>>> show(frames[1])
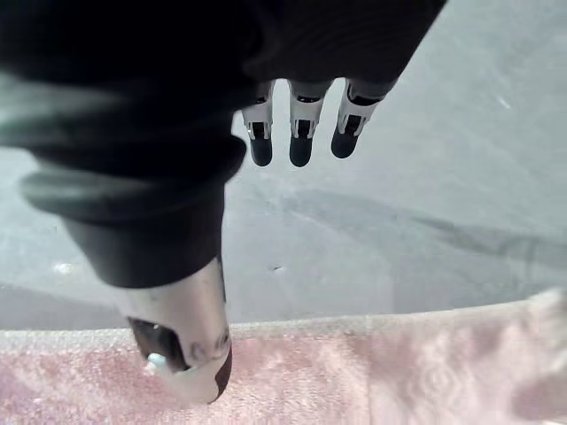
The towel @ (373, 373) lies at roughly 7.2 in from the camera.
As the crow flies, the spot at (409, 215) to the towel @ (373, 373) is 4.9 in.
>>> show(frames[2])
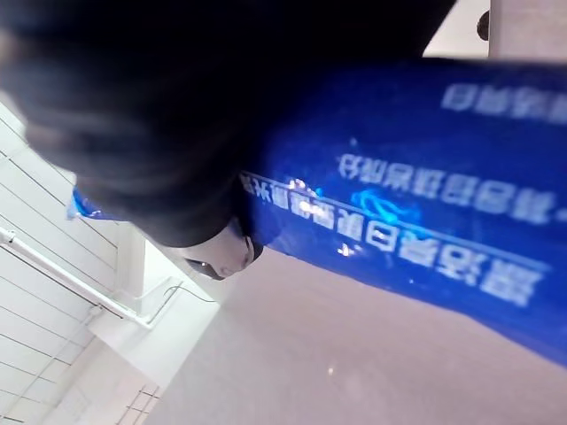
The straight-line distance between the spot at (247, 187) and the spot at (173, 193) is 0.8 in.
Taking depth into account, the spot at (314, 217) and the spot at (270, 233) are 0.7 in apart.
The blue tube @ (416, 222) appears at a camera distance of 2.0 in.
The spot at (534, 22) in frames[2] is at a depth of 10.7 in.
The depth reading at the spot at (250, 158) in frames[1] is 8.6 in.
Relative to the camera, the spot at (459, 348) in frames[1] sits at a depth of 7.7 in.
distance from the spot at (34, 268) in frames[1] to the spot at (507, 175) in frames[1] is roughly 15.2 in
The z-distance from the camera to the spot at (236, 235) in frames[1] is 7.9 in.
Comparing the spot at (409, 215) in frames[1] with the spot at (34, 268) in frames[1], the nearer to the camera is the spot at (34, 268) in frames[1].
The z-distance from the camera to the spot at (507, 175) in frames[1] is 9.7 in.
